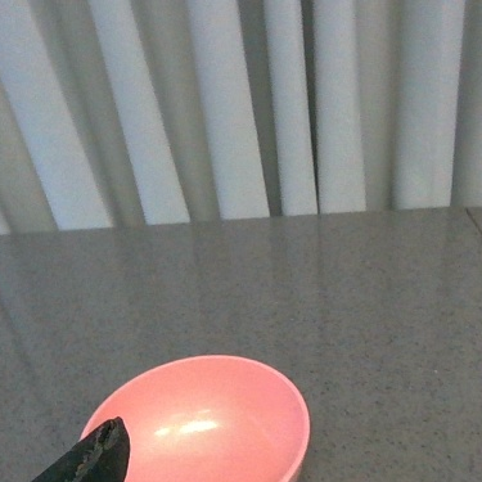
Is the bowl at <216, 423> less than 61 centimeters from where the fingers end?
1) Yes 2) No
1)
